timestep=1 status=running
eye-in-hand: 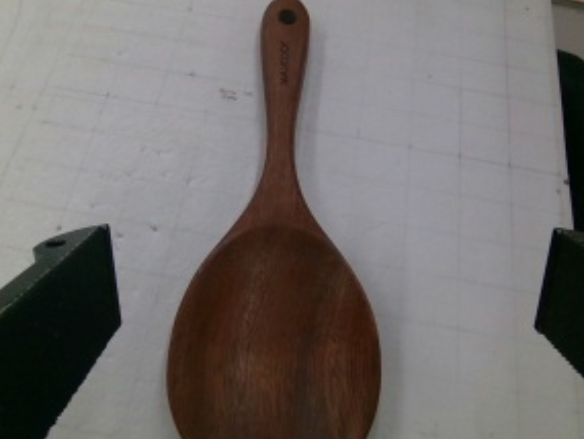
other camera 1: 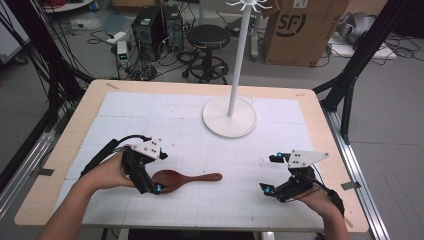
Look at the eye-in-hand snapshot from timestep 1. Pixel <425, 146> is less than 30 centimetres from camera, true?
yes
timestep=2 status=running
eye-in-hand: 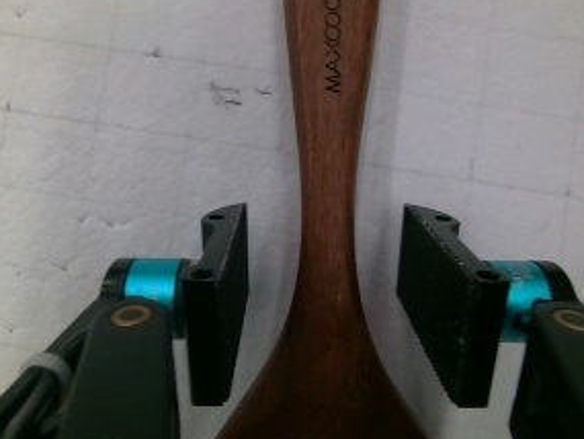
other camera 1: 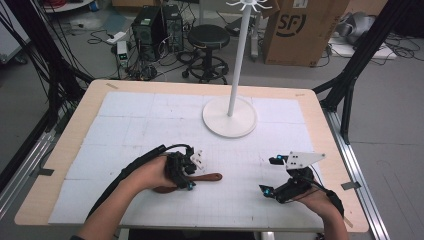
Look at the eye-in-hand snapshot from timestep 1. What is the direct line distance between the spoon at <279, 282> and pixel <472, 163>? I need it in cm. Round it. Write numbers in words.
eleven centimetres
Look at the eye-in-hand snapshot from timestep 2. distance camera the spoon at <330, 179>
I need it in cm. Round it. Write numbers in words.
ten centimetres
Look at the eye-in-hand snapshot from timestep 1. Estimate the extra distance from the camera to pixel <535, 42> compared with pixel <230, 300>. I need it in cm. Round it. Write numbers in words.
eight centimetres
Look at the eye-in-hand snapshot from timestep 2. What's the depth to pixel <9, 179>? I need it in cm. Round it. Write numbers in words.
eleven centimetres
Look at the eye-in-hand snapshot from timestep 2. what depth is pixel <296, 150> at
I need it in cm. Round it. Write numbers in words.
eleven centimetres
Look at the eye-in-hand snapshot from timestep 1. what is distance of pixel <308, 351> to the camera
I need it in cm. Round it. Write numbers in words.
sixteen centimetres
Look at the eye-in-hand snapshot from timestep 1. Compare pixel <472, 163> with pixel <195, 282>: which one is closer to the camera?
pixel <195, 282>
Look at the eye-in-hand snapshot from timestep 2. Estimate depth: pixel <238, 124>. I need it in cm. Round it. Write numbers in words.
eleven centimetres
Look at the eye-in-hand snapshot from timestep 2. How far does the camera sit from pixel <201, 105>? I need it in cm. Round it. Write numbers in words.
eleven centimetres
